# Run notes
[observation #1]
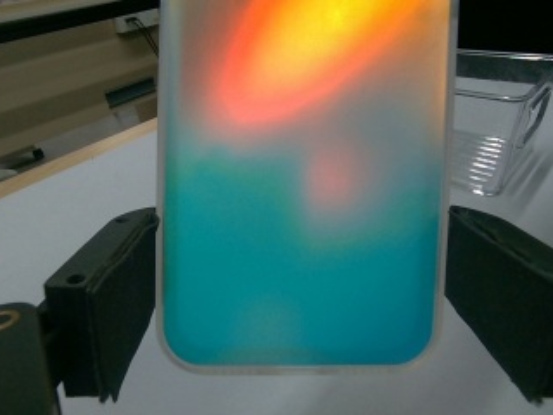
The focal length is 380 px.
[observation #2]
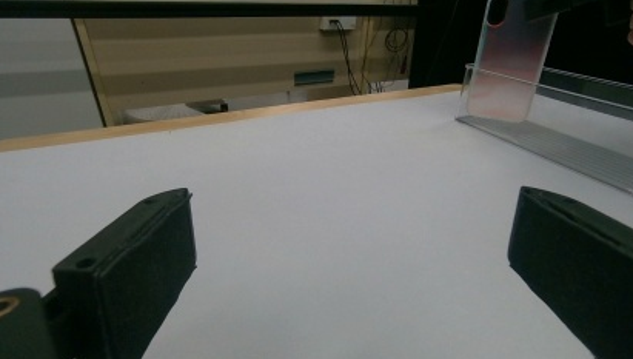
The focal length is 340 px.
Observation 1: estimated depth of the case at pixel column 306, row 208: 4 inches
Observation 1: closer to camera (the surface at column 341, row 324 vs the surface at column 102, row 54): The surface at column 341, row 324
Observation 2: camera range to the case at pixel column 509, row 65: 16 inches
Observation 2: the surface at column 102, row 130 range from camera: 17 inches
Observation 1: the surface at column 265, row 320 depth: 4 inches
